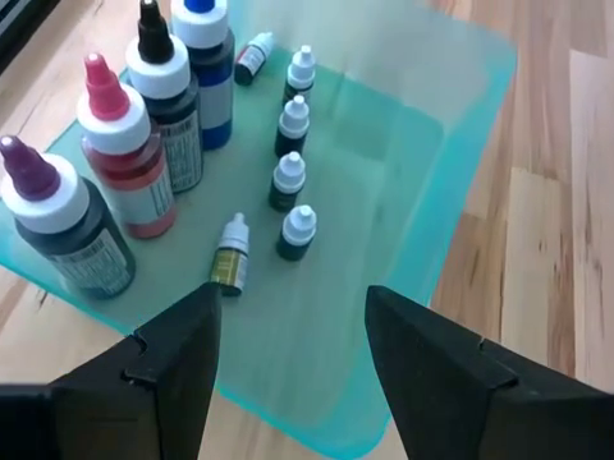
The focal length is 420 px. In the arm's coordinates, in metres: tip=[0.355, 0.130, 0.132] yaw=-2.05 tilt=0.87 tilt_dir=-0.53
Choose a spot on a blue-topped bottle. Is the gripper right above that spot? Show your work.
Blue-topped bottle: at (202, 31)
Where the gripper would land: (271, 388)
Gap right in the picture ~ -0.038 m
Gap up in the picture ~ 0.147 m
Picture right, in the arm's axes = (cos(yaw), sin(yaw)) = (cos(-2.05), sin(-2.05)) = (-0.461, -0.887)
Picture up, in the arm's axes = (-sin(yaw), cos(yaw)) = (0.887, -0.461)
Move = gap right * picture right + gap up * picture up = -0.038 * (-0.461, -0.887) + 0.147 * (0.887, -0.461) = (0.148, -0.034) m
Target = tip + move = (0.355, 0.130) + (0.148, -0.034) = (0.503, 0.096) m
Distance to move = sqrt(0.148**2 + (-0.034)**2) = 0.152 m
Lined up (within 0.02 m)? 0.152 >= 0.02, so no
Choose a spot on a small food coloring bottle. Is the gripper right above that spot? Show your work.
Small food coloring bottle: at (230, 261)
Where the gripper would land: (271, 388)
Gap right in the picture ~ -0.023 m
Gap up in the picture ~ 0.064 m
Picture right, in the arm's axes = (cos(yaw), sin(yaw)) = (cos(-2.05), sin(-2.05)) = (-0.461, -0.887)
Picture up, in the arm's axes = (-sin(yaw), cos(yaw)) = (0.887, -0.461)
Move = gap right * picture right + gap up * picture up = -0.023 * (-0.461, -0.887) + 0.064 * (0.887, -0.461) = (0.067, -0.009) m
Target = tip + move = (0.355, 0.130) + (0.067, -0.009) = (0.422, 0.121) m
Distance to move = sqrt(0.067**2 + (-0.009)**2) = 0.068 m
Lined up (within 0.02 m)? 0.068 >= 0.02, so no
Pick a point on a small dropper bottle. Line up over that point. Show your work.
Small dropper bottle: at (293, 120)
Where the gripper would land: (271, 388)
Gap right in the picture ~ 0.013 m
Gap up in the picture ~ 0.145 m
Picture right, in the arm's axes = (cos(yaw), sin(yaw)) = (cos(-2.05), sin(-2.05)) = (-0.461, -0.887)
Picture up, in the arm's axes = (-sin(yaw), cos(yaw)) = (0.887, -0.461)
Move = gap right * picture right + gap up * picture up = 0.013 * (-0.461, -0.887) + 0.145 * (0.887, -0.461) = (0.123, -0.078) m
Target = tip + move = (0.355, 0.130) + (0.123, -0.078) = (0.478, 0.052) m
Distance to move = sqrt(0.123**2 + (-0.078)**2) = 0.146 m
Lined up before moving (within 0.02 m)? 0.146 >= 0.02, so no
